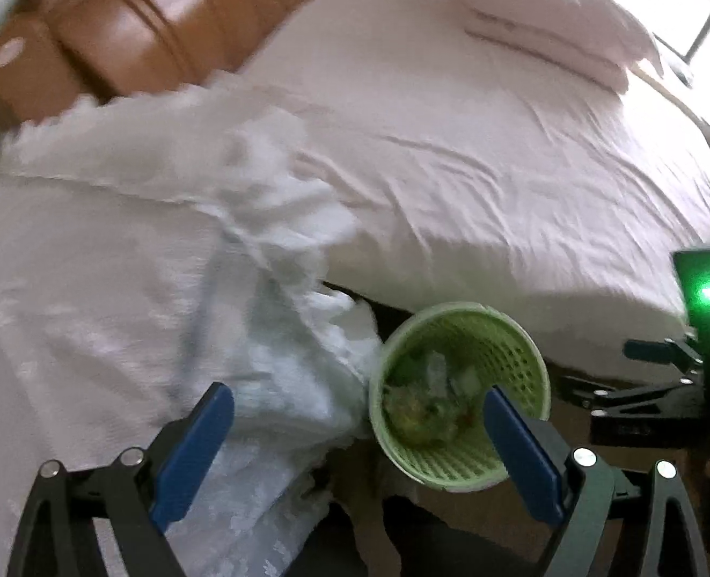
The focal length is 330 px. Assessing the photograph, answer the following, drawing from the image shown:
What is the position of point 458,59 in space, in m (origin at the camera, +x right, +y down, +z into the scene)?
(0.284, -0.643, 0.728)

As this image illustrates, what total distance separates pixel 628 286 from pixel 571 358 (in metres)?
0.228

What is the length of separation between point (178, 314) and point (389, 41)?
37.55 inches

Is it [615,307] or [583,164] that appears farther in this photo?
[583,164]

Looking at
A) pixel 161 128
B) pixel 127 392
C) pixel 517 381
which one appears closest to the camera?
pixel 127 392

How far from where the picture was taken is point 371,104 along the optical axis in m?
0.639

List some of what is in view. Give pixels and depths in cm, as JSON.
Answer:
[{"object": "green basket", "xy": [525, 351], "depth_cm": 44.9}, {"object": "white bed", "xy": [471, 168], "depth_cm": 58.0}, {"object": "lacy white cover", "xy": [283, 329], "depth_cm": 28.4}]

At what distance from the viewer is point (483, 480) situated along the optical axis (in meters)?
0.376

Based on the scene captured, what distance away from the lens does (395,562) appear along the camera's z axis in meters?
0.713

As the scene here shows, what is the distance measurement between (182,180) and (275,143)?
0.066 m

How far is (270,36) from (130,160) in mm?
883

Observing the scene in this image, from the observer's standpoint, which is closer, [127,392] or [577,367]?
[127,392]

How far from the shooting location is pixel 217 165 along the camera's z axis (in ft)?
0.612

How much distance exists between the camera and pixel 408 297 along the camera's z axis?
22.12 inches

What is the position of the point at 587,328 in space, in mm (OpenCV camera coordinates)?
(457, 73, 531)

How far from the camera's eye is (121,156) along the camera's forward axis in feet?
0.640

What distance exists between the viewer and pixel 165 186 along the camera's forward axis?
0.602 feet

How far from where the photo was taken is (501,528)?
2.393 ft
